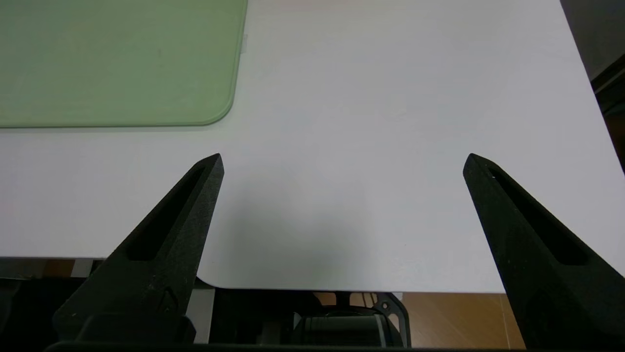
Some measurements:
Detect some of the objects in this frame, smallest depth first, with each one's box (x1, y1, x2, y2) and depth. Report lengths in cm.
1. black metal device: [48, 154, 625, 352], 6.8 cm
2. green tray: [0, 0, 247, 127], 39.6 cm

